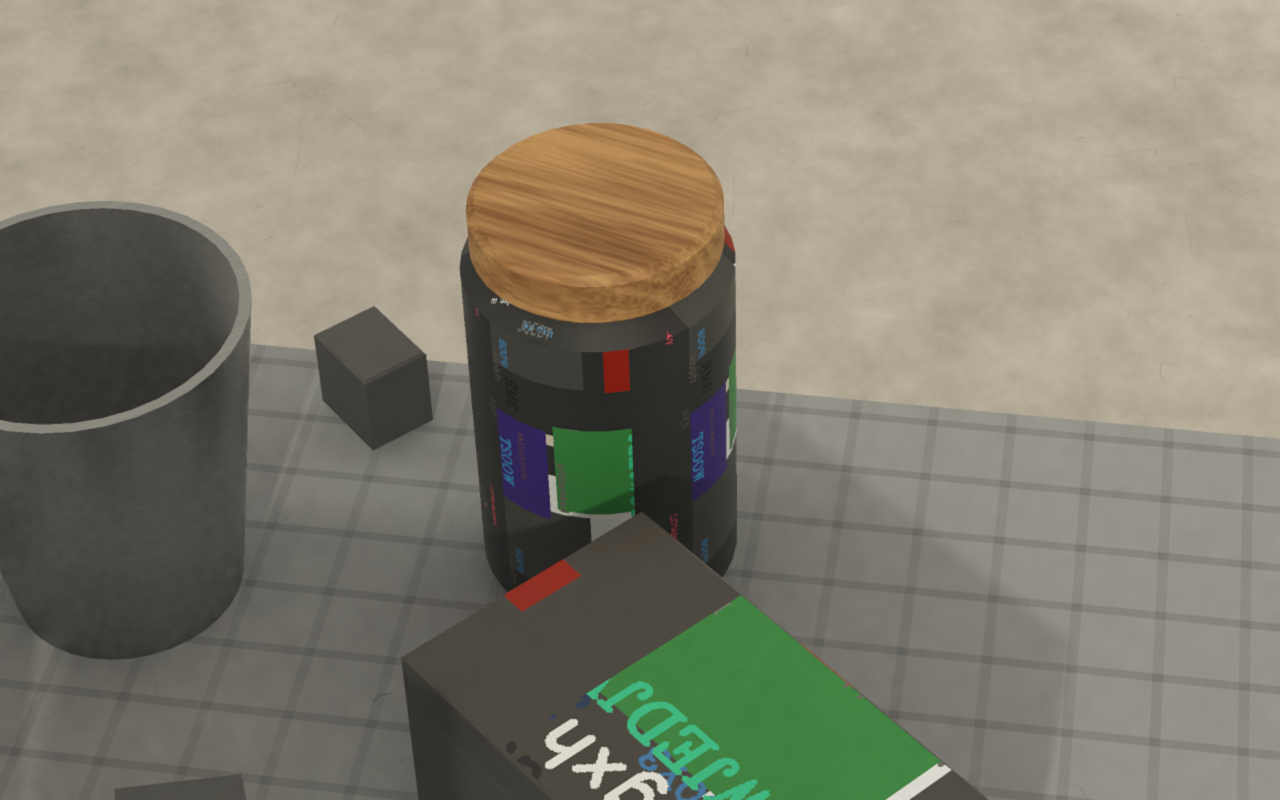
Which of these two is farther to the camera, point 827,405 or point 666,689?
point 827,405

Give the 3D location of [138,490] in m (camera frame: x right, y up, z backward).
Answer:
(-0.122, -0.022, -0.702)

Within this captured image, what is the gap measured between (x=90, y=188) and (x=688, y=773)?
4.506ft

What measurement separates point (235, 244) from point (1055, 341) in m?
0.533

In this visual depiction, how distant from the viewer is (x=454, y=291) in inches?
72.22

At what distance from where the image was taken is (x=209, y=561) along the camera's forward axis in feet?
2.431

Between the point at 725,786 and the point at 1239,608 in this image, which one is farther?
the point at 1239,608

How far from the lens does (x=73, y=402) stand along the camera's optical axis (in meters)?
0.771

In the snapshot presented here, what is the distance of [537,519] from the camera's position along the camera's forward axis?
72.7cm

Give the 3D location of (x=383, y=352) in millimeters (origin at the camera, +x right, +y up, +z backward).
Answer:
(-71, 13, -798)

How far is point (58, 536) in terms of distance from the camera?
0.711 m

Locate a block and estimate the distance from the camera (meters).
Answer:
(373, 377), 0.791 meters

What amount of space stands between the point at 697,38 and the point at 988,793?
1.365 metres

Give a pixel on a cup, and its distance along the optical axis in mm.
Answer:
(144,479), 700 mm

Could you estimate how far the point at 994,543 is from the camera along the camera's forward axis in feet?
2.542

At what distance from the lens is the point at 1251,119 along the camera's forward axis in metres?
1.944

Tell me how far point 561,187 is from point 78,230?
13.5cm

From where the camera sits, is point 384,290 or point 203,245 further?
point 384,290

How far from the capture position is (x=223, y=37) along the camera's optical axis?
80.54 inches
